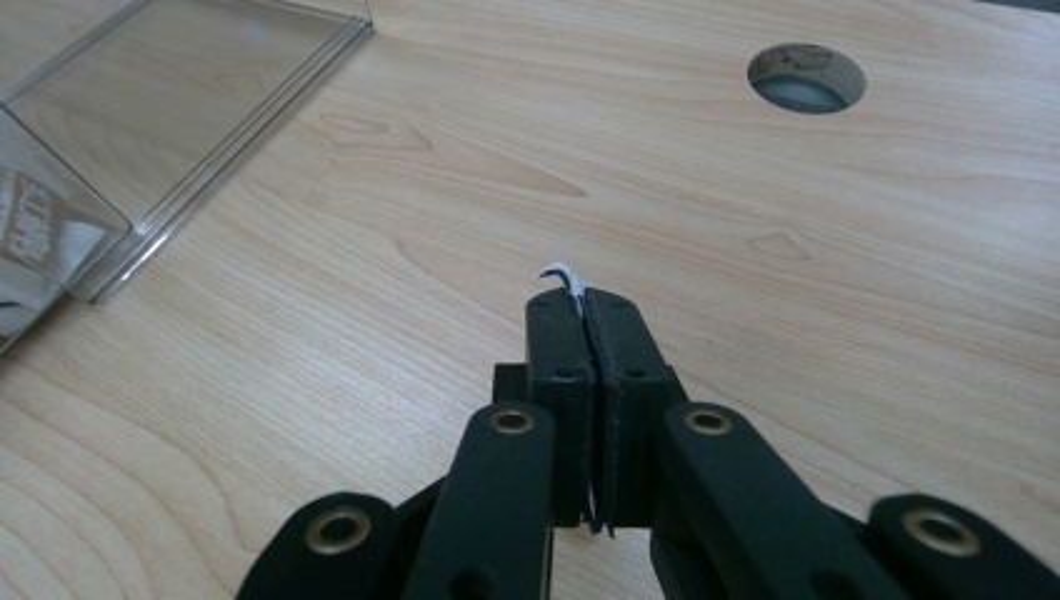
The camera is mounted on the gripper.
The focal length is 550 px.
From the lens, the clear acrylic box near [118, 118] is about 10 in away.
